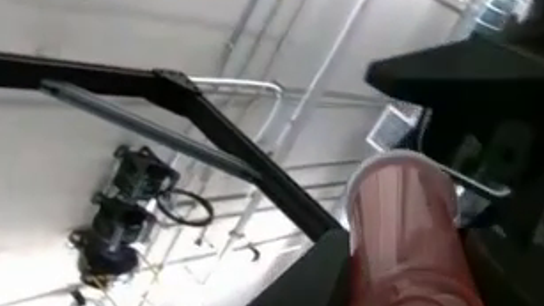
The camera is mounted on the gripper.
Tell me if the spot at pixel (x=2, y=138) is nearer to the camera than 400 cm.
yes
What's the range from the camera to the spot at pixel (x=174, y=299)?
approx. 359.6 cm
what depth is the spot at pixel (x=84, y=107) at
approx. 74.2 cm
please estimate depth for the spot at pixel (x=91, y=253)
approx. 291.4 cm
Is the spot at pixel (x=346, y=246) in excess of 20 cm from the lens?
no
